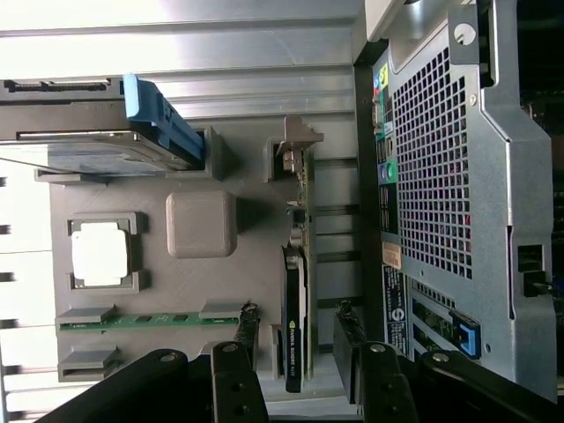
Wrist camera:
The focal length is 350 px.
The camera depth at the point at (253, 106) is 292 mm.
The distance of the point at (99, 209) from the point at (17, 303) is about 111 mm.
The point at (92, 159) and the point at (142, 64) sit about 136 mm from each other.
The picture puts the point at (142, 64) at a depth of 289 mm.
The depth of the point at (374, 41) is 238 mm.
